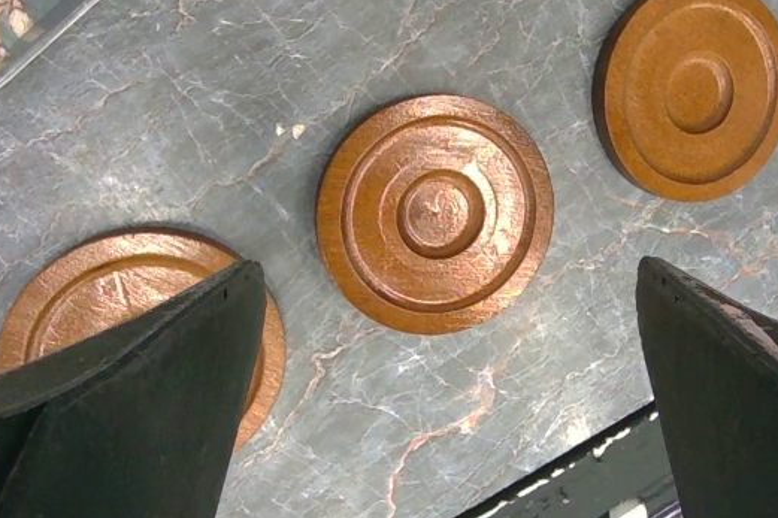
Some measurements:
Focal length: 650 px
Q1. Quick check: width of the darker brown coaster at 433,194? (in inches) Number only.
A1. 4.2

